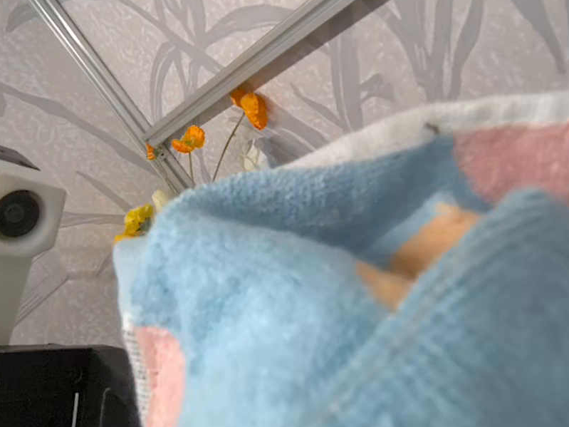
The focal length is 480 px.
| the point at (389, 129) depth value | 8.5 centimeters. |
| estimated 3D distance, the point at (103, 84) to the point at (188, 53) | 24.5 centimeters. |
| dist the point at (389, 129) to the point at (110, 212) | 90.8 centimeters. |
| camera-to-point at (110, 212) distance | 91.9 centimeters. |
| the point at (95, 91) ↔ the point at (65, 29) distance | 11.2 centimeters. |
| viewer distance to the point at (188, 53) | 78.6 centimeters. |
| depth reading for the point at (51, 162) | 86.6 centimeters. |
